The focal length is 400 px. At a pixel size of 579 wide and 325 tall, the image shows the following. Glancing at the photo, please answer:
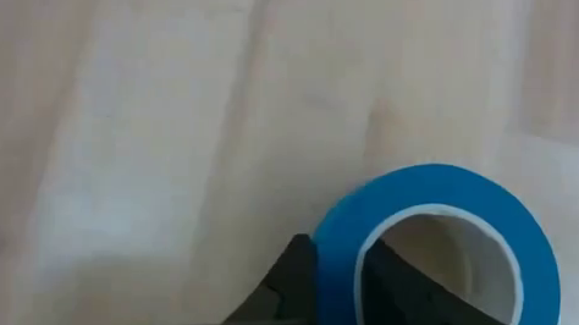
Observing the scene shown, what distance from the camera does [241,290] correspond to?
11.0 cm

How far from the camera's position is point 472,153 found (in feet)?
0.414

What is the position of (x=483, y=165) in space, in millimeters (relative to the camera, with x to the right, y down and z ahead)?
(63, 1, 126)

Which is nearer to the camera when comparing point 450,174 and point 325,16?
point 450,174

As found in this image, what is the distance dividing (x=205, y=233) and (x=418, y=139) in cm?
7.1

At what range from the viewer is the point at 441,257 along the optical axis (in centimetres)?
11.7

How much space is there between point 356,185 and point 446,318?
0.203ft

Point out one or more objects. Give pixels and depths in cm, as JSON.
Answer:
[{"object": "blue tape roll", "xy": [441, 254], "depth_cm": 11.7}]

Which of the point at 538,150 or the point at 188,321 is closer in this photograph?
the point at 188,321

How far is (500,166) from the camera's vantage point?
0.416 feet

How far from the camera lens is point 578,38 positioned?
0.138m

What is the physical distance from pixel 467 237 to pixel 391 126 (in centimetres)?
4.0

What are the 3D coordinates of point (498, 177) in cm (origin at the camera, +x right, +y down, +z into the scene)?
(6.9, 0.5, 12.6)

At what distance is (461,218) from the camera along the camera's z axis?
0.331 feet

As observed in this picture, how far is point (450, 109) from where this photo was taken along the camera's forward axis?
0.127 meters

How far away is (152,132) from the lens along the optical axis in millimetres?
114

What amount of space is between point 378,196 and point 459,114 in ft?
0.163
